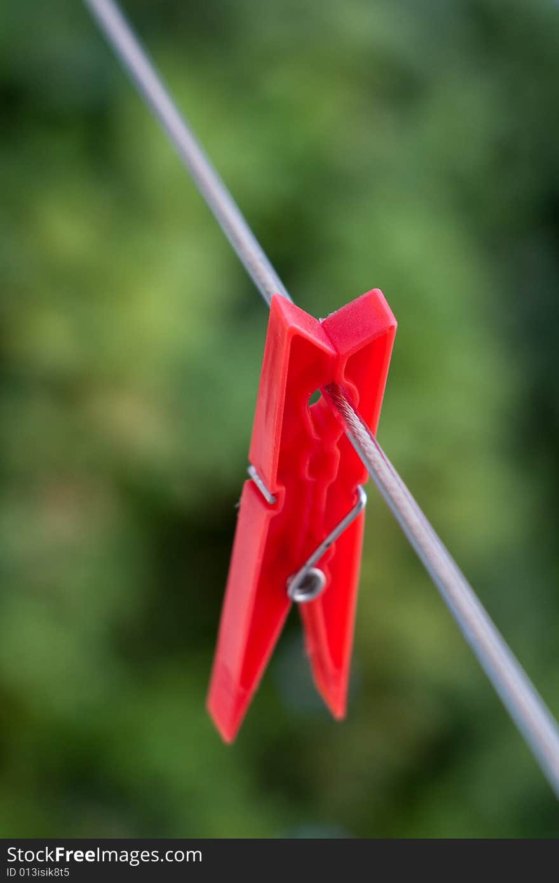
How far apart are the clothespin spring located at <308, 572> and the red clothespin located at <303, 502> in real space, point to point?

0.014 m.

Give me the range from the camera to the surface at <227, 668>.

0.229 m.

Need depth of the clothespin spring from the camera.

0.216 m.

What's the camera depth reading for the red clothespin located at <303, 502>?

0.209 m.

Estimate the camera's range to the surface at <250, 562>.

0.213 m.

